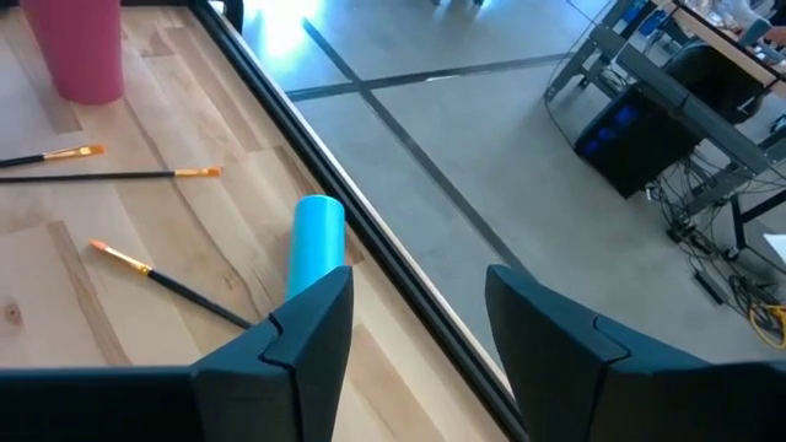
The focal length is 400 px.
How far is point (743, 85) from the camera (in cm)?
208.4
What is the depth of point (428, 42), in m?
2.614
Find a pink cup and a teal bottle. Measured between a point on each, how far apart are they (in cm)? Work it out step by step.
Pink cup: pixel (80, 50), depth ≈ 36.0 cm
Teal bottle: pixel (317, 240), depth ≈ 35.6 cm
Offset across the image ≈ 27.6 cm
Depth offset = 36.0 - 35.6 = 0.4 cm
Straight-line distance = sqrt(offset across the image^2 + depth offset^2) = sqrt(27.6^2 + 0.4^2) = 27.6 cm
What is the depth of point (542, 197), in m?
2.066
